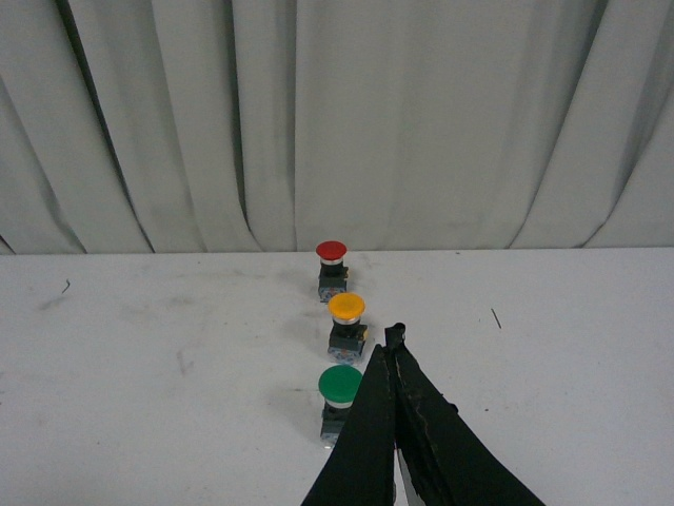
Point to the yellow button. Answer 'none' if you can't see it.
[345, 322]
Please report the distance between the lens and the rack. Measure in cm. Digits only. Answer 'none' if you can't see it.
none
